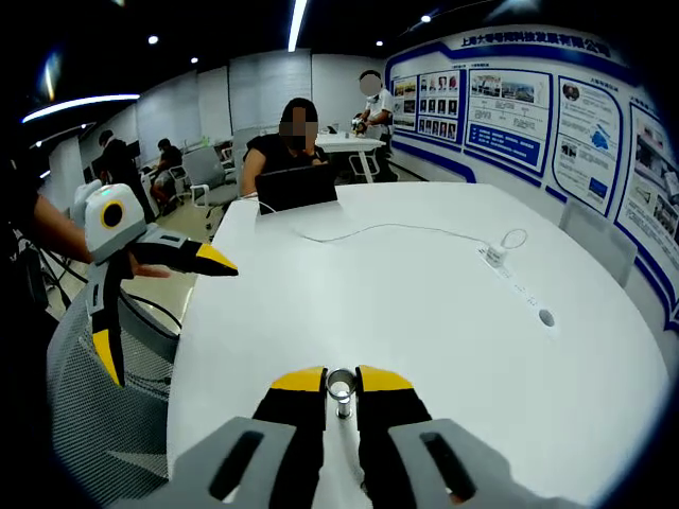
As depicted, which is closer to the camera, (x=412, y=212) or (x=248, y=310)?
(x=248, y=310)

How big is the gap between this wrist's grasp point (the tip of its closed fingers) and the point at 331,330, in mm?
162

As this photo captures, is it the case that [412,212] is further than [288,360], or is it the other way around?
[412,212]

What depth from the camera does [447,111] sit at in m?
2.269

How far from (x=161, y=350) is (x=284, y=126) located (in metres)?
0.990

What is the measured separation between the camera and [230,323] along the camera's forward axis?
286 millimetres

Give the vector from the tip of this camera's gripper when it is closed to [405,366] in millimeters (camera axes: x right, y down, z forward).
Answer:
(70, 62, 112)

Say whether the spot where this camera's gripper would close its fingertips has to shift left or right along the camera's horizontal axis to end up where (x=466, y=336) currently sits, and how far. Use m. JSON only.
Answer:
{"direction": "right", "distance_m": 0.165}

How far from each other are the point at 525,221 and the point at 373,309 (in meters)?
0.694

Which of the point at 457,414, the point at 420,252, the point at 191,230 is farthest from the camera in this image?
the point at 191,230

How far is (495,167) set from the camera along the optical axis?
1.857m

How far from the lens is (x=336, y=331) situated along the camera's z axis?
0.283 m

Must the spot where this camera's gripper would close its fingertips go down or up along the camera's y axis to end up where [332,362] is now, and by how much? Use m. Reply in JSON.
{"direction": "down", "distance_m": 0.056}

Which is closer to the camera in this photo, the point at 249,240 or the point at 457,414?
the point at 457,414

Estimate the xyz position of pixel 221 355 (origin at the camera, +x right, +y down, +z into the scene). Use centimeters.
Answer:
(-16.0, 12.2, 24.3)

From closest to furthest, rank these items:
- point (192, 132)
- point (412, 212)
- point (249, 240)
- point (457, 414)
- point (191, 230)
point (457, 414), point (249, 240), point (412, 212), point (191, 230), point (192, 132)

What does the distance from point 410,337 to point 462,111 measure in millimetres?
2984

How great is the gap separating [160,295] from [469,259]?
2088 mm

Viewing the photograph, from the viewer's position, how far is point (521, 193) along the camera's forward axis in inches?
64.06

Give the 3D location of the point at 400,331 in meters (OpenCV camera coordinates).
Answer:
(0.075, 0.091, 0.280)

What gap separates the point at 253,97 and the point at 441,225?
4574 mm

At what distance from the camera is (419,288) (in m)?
0.342

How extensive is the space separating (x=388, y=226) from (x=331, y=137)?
235.2 centimetres

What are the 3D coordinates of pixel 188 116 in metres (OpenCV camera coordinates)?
(-3.105, -2.932, 2.907)

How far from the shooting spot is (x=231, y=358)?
0.790ft

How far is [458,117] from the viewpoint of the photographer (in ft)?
6.932

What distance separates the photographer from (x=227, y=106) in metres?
3.106
